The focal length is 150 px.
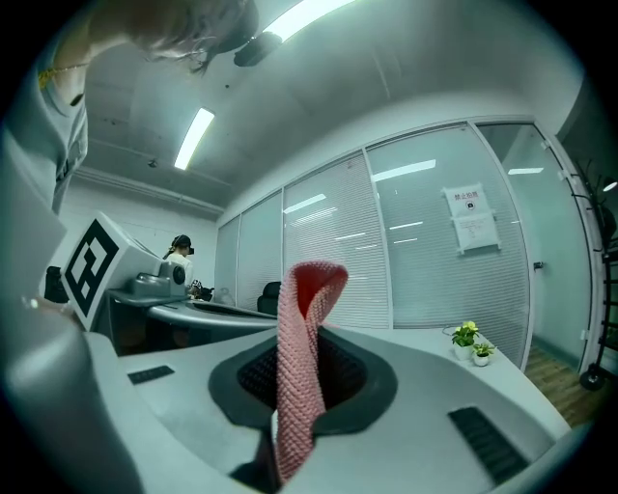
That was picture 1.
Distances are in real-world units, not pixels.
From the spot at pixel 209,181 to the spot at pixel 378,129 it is 122.9 in.
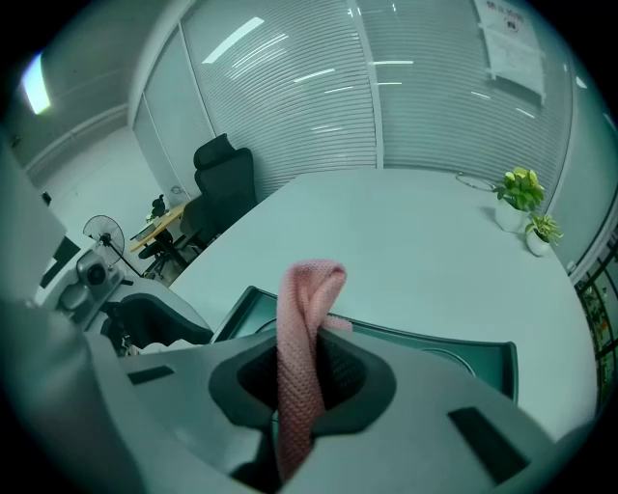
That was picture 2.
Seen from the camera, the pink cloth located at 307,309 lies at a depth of 3.7 in.
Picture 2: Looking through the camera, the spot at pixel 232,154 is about 30.5 in away.
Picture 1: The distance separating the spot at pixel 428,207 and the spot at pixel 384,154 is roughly 25.1 in.
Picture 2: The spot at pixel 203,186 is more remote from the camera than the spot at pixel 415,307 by 29.2 in.
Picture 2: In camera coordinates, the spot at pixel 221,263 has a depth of 12.5 in.
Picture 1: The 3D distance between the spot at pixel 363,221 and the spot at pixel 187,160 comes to 94.3 in.
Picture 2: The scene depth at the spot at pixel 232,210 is 38.4 in.
